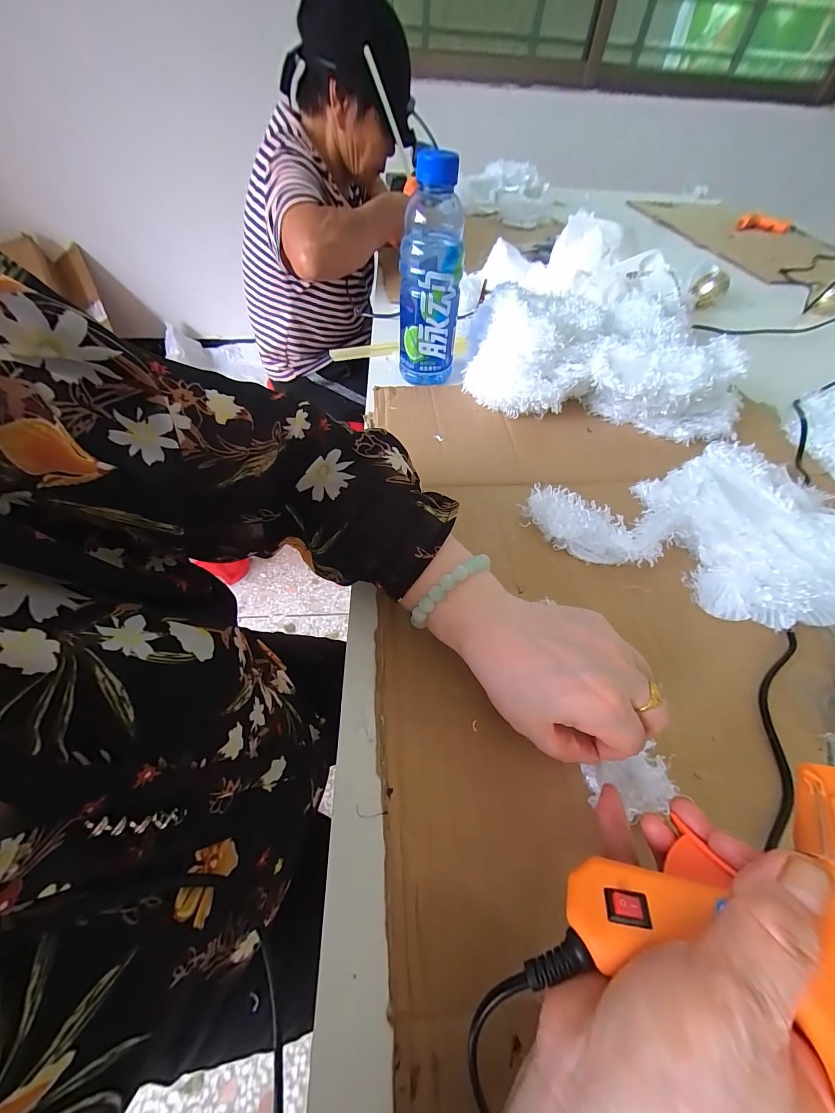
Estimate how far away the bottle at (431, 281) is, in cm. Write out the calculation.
Opposite edges: (434, 148), (428, 385)
Physical size ≈ 27.2 cm
Size in pixels = √((434 - 428)² + (385 - 148)²) = 237 px
Focal length ≈ 360 px
Depth = focal length · physical size / size in pixels = 360 · 27.2 / 237 = 41.3 cm
